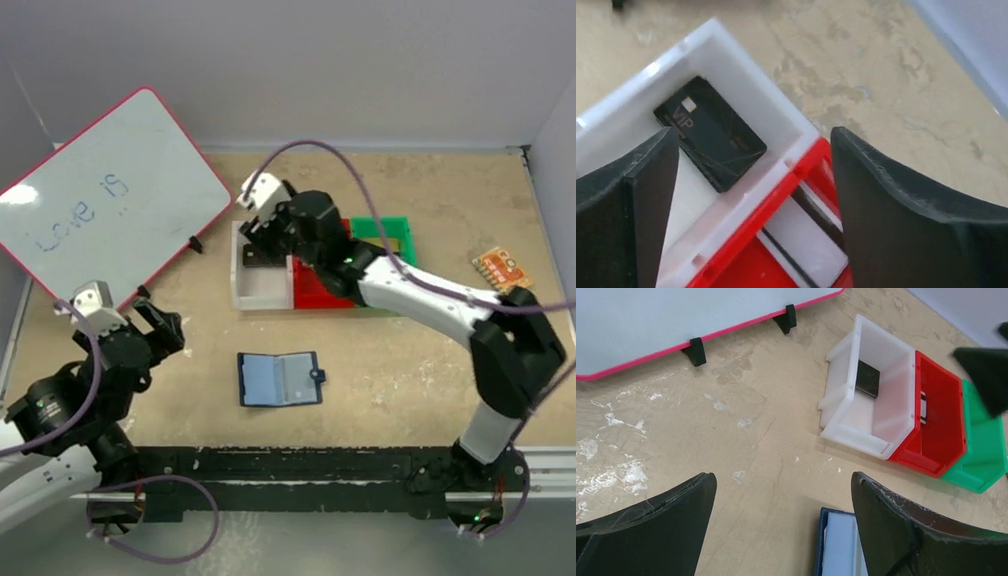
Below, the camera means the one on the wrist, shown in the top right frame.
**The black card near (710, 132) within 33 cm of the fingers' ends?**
yes

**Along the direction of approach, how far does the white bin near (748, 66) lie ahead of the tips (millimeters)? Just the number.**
110

